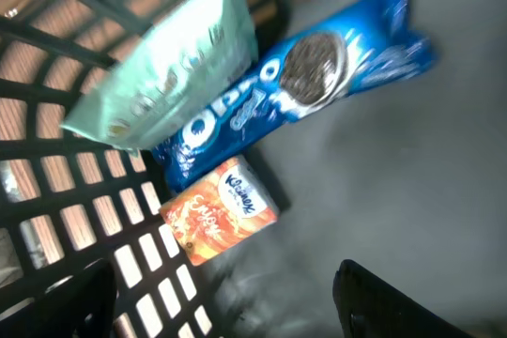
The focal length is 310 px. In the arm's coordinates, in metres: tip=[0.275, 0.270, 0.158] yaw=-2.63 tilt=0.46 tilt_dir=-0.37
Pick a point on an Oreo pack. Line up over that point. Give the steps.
Oreo pack: at (297, 94)
Where the gripper would land: (278, 196)
Gap right in the picture ~ 0.013 m
Gap up in the picture ~ 0.071 m
Picture right, in the arm's axes = (cos(yaw), sin(yaw)) = (cos(-2.63), sin(-2.63)) = (-0.872, -0.490)
Picture up, in the arm's axes = (-sin(yaw), cos(yaw)) = (0.490, -0.872)
Move = gap right * picture right + gap up * picture up = 0.013 * (-0.872, -0.490) + 0.071 * (0.490, -0.872) = (0.023, -0.068) m
Goal = tip + move = (0.275, 0.270) + (0.023, -0.068) = (0.298, 0.202) m
Length of the move = sqrt(0.023**2 + (-0.068)**2) = 0.072 m
Lined up already (within 0.02 m)? 0.072 >= 0.02, so no
